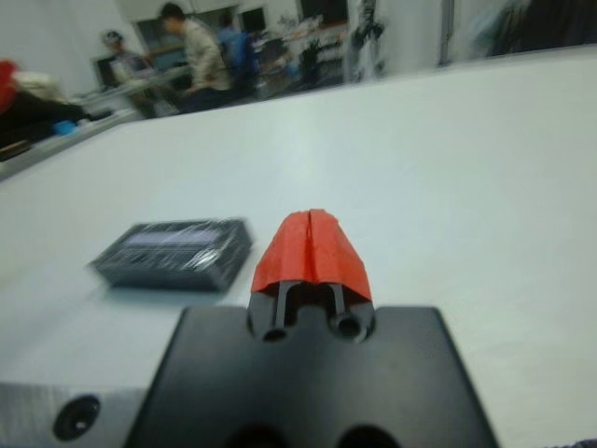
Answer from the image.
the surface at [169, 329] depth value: 6.9 inches.
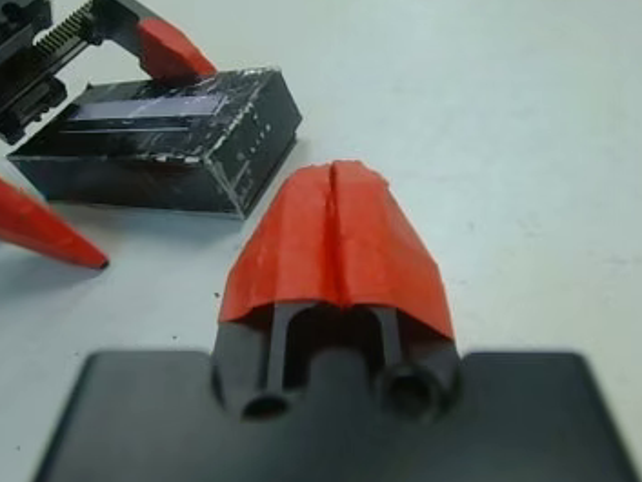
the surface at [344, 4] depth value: 11.5 inches.
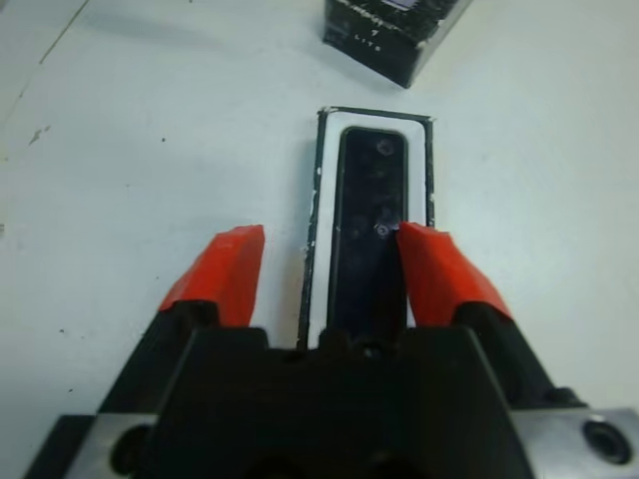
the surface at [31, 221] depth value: 5.0 inches.
